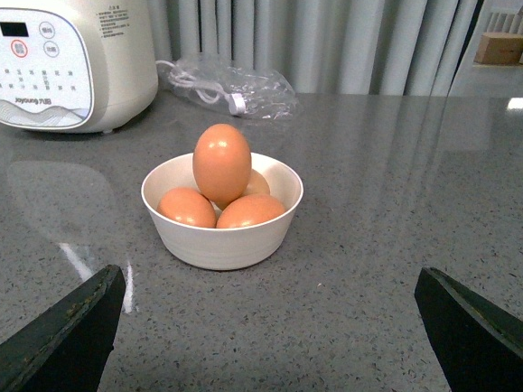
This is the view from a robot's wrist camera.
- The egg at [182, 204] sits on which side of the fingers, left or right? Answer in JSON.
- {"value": "left"}
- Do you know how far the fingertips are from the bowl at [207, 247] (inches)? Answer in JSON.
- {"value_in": 5.5}
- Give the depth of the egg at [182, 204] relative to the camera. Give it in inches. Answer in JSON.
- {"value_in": 10.1}
